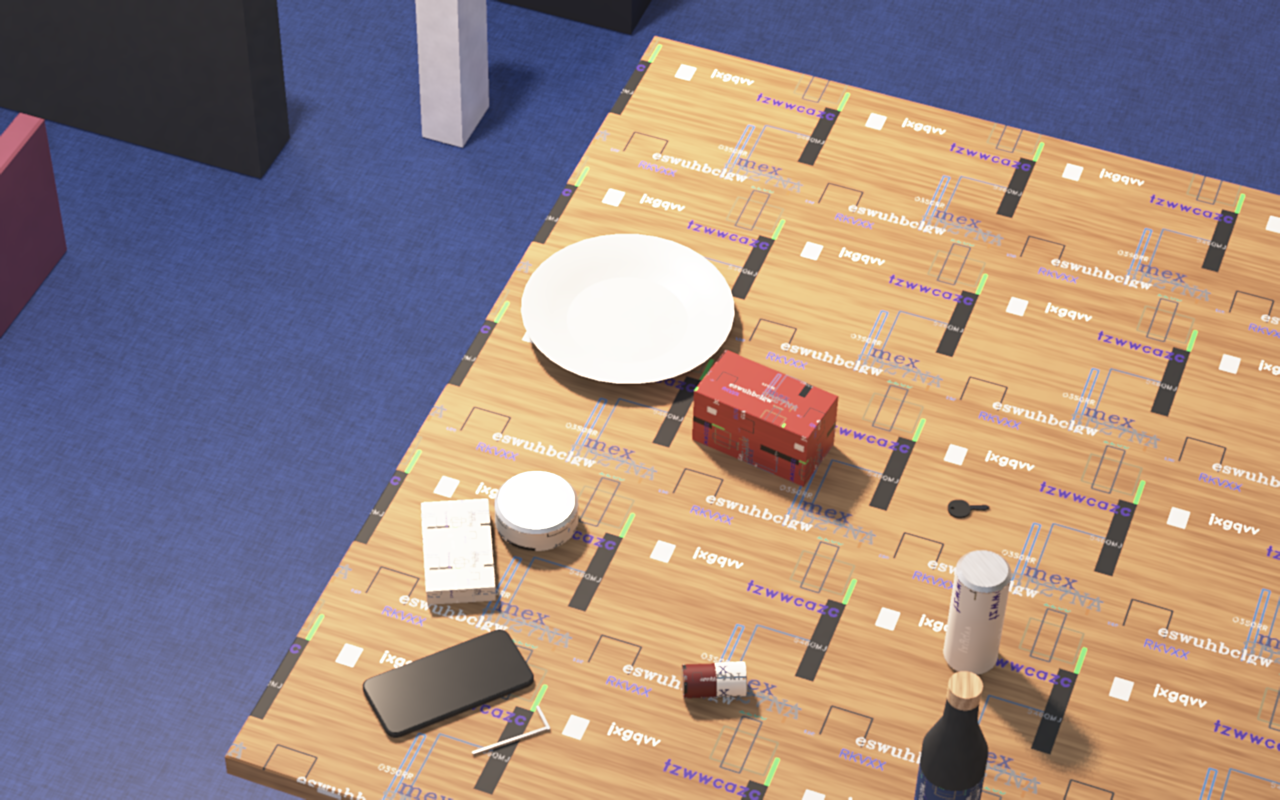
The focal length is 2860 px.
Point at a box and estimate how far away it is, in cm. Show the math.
Location: (764, 417)
Edges: (696, 388), (832, 446)
Size in the image = sqrt((832 - 696)**2 + (446 - 388)**2) = 148 px
Actual size ~ 15.6 cm
Distance from the camera = focal length * actual size / size in the image = 2860 * 15.6 / 148 = 301.5 cm
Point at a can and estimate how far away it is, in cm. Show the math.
Location: (536, 511)
Edges: (495, 511), (577, 511)
Size in the image = 577 - 495 = 82 px
Actual size ~ 8.3 cm
Distance from the camera = focal length * actual size / size in the image = 2860 * 8.3 / 82 = 289.5 cm
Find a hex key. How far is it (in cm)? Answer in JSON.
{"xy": [519, 737], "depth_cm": 273.6}
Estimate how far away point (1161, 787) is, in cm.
271.3
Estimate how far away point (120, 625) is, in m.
4.000
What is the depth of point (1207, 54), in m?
4.908
